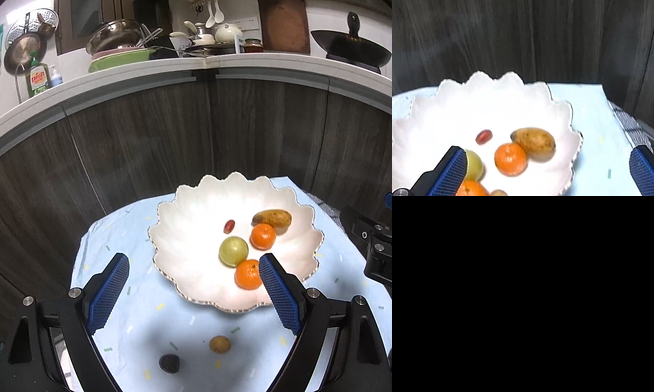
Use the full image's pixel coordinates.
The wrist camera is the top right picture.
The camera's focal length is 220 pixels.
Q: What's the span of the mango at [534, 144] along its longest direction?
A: 5.9 centimetres
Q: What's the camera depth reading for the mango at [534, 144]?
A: 28.7 centimetres
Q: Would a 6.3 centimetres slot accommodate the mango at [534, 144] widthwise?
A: yes
